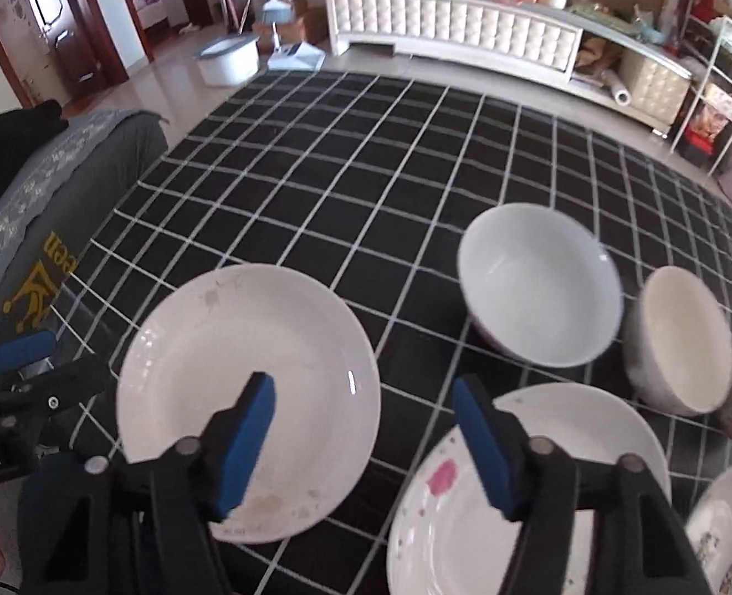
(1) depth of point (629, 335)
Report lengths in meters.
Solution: Maybe 0.186 m.
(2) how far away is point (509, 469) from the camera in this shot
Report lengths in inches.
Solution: Estimated at 2.6 in.
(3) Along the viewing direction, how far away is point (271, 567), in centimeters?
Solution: 16.0 cm or so.
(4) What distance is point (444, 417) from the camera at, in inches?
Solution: Somewhere near 8.1 in.
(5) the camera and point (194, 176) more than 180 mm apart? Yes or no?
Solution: Yes.
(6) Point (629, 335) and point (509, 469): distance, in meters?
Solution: Around 0.194 m.
